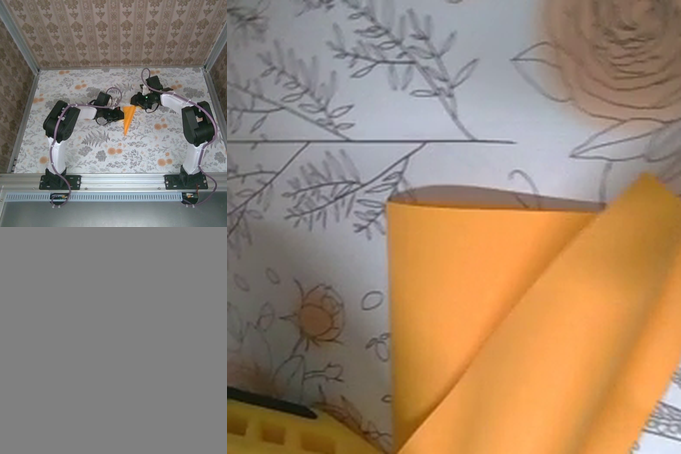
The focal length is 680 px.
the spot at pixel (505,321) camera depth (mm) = 153
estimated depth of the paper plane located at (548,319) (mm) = 140
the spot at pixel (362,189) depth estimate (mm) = 180
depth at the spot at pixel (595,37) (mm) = 141
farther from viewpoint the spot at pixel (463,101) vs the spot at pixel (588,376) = spot at pixel (463,101)
